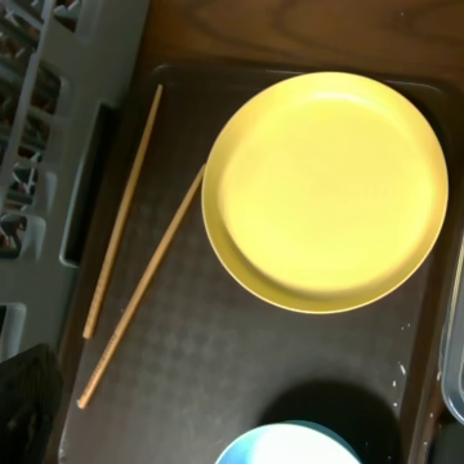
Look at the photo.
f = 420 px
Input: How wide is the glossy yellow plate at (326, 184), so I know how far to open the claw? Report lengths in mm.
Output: 189 millimeters
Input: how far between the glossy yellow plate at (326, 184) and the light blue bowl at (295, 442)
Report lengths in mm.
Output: 195 millimeters
